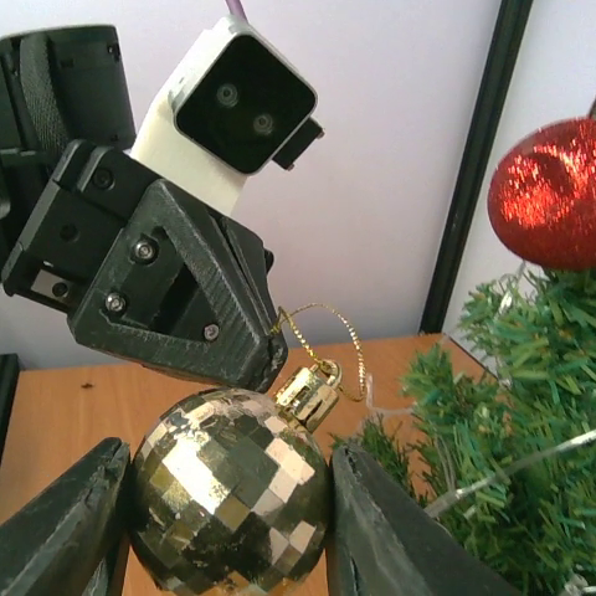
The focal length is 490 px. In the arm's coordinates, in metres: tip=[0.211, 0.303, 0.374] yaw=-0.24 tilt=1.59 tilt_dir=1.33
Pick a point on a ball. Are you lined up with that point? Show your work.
Ball: at (230, 515)
Spot straight below the gripper: (235, 461)
Error right in the image ≈ -0.001 m
Error up in the image ≈ -0.021 m
Image right, in the arm's axes = (cos(yaw), sin(yaw)) = (cos(-0.24), sin(-0.24)) = (0.971, -0.238)
Image up, in the arm's axes = (-sin(yaw), cos(yaw)) = (0.238, 0.971)
Move = error right * image right + error up * image up = -0.001 * (0.971, -0.238) + (-0.021) * (0.238, 0.971) = (-0.006, -0.020) m
New position = tip + move = (0.211, 0.303) + (-0.006, -0.020) = (0.205, 0.283) m
Length of the move = sqrt((-0.006)^2 + (-0.020)^2) = 0.021 m
Lined up (within 0.02 m)? 0.021 >= 0.02, so no
